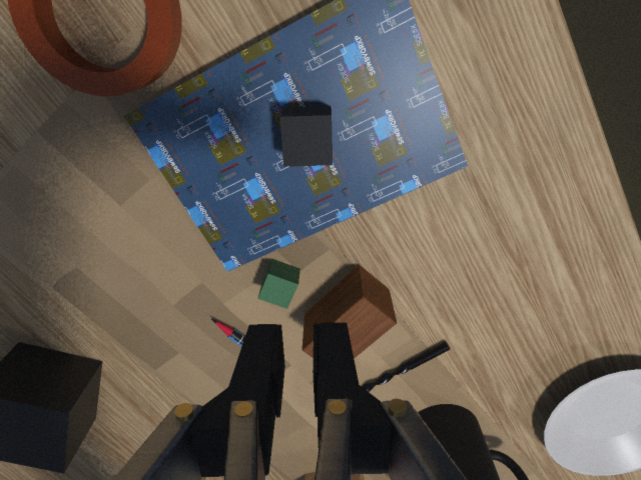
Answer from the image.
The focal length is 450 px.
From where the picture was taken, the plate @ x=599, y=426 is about 495 millimeters away.
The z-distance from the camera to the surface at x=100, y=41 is 334 millimeters.
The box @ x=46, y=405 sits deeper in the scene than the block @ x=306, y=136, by 93 millimeters.
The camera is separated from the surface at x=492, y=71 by 340 millimeters.
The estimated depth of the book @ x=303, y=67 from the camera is 325 millimeters.
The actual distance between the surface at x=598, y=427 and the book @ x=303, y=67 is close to 487 millimeters.
